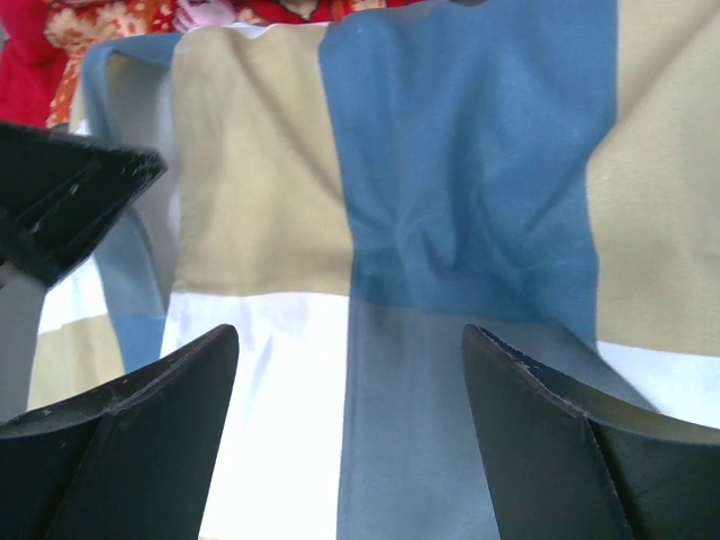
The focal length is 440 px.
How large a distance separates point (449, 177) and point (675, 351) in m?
0.120

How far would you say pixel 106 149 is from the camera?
205mm

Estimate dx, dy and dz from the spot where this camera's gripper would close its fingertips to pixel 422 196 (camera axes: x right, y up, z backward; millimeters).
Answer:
(34, 58, -69)

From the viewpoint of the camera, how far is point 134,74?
0.275 meters

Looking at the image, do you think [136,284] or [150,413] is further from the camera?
[136,284]

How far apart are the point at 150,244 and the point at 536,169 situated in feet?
0.697

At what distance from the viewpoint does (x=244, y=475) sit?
23.6 cm

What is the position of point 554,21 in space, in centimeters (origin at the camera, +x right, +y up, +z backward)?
(9.1, 11.8, -20.4)

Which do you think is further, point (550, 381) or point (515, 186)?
point (515, 186)

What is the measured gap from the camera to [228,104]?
252mm

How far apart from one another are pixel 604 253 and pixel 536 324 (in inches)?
1.68

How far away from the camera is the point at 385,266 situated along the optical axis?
8.98 inches

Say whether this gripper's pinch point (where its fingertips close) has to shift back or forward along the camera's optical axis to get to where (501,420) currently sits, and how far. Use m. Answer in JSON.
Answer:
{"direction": "back", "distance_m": 0.040}

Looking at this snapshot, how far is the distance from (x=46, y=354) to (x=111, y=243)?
9.3 centimetres

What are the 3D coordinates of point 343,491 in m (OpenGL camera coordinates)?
(-0.008, -0.109, -0.221)

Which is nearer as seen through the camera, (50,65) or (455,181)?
(455,181)

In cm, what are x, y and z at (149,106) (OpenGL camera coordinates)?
(-13.1, 10.4, -27.1)

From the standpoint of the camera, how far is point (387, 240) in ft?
0.754

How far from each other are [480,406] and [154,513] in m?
0.086

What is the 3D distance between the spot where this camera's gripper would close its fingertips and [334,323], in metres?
0.078

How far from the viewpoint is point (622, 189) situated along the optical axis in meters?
0.183

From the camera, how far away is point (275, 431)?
232 mm

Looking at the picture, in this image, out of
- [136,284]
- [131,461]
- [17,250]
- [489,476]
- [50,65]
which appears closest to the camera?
[131,461]

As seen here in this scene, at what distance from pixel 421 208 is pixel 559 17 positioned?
0.357 ft

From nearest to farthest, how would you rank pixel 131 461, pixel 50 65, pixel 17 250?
pixel 131 461
pixel 17 250
pixel 50 65

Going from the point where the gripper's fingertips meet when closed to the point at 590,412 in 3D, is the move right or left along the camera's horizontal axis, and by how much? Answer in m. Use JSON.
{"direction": "right", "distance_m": 0.045}

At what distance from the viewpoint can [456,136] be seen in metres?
0.213
